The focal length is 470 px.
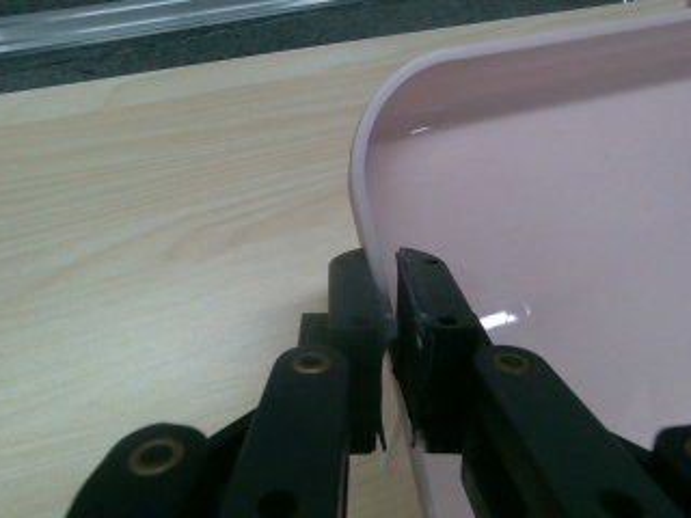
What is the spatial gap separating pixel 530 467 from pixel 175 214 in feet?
0.77

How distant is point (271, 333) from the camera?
0.25 m

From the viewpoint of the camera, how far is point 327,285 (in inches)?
10.15

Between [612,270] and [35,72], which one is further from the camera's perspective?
[35,72]

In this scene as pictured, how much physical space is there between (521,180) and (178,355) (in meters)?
0.18

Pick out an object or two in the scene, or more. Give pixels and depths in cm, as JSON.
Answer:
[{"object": "pink lid", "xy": [612, 236], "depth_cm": 17.4}]

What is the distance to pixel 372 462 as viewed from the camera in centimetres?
24.0

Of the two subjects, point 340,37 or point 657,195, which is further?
point 340,37

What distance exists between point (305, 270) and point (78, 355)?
0.12m

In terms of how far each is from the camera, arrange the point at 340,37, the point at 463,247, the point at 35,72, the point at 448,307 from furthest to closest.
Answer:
the point at 340,37
the point at 35,72
the point at 463,247
the point at 448,307

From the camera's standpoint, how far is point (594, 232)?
172 mm

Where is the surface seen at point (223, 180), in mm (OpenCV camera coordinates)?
(-69, -44, 263)

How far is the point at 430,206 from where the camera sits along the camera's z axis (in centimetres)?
16.3

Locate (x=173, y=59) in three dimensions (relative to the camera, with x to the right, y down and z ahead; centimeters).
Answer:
(-37.7, -43.8, 101.7)

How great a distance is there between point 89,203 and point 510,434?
251mm

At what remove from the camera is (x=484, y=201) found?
0.544 ft

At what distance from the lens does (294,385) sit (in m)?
0.07

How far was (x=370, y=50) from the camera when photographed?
29.4 cm
